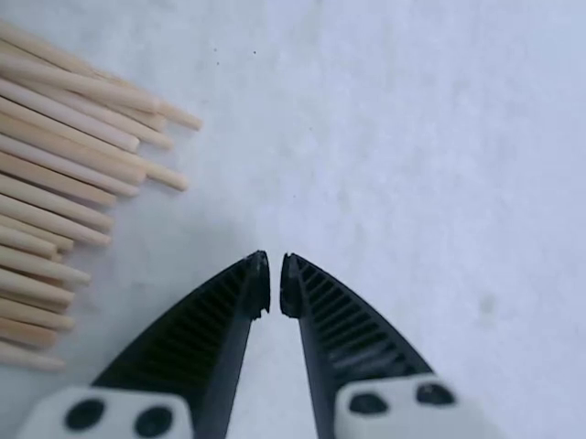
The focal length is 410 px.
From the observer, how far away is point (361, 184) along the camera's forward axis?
16.9cm

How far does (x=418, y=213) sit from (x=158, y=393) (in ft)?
0.415

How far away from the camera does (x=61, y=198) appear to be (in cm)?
13.8

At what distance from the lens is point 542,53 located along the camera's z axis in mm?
205

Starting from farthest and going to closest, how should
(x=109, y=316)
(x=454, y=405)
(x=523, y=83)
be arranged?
(x=523, y=83), (x=109, y=316), (x=454, y=405)

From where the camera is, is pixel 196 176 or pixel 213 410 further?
pixel 196 176

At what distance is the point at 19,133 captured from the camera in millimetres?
134

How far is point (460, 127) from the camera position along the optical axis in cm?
18.4

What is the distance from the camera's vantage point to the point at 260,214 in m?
0.157

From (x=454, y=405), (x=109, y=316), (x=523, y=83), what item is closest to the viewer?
(x=454, y=405)

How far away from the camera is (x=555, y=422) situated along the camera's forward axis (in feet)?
0.556

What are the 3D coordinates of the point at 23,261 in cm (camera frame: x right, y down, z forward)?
(-8.1, 1.5, 12.8)

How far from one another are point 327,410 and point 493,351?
0.118m

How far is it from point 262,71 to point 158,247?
81 millimetres

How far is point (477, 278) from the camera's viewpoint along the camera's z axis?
0.565 ft

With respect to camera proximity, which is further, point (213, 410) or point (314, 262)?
point (314, 262)

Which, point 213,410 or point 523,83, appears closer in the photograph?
point 213,410

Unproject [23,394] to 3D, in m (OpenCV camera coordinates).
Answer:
(-0.084, 0.058, 0.132)

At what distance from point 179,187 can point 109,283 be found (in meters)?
0.040

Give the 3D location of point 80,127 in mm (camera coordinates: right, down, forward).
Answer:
(-70, -28, 140)

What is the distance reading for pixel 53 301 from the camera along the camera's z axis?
132 millimetres

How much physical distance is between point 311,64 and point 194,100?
0.170 ft

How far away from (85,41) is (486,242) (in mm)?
178
